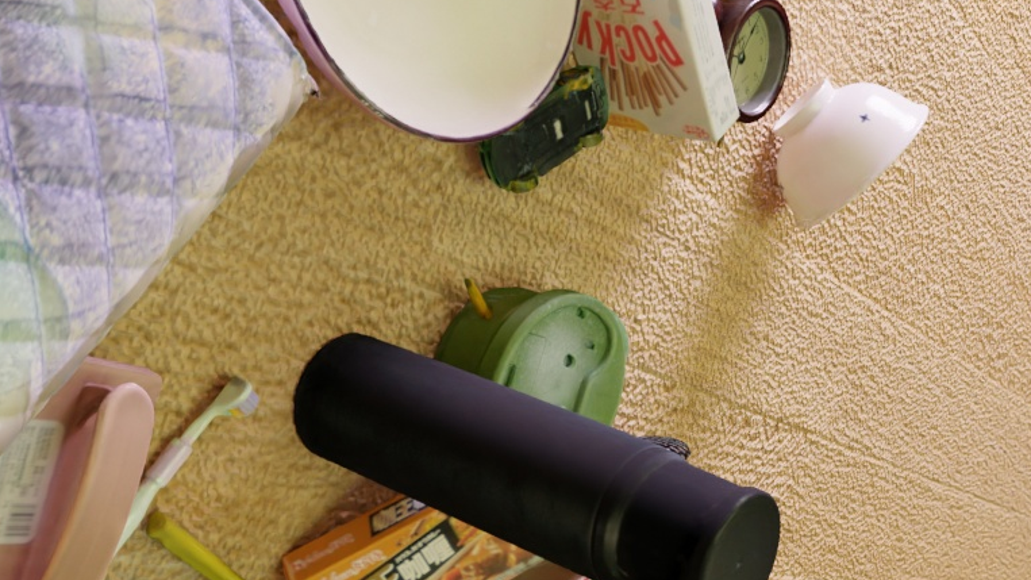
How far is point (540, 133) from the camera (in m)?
0.647
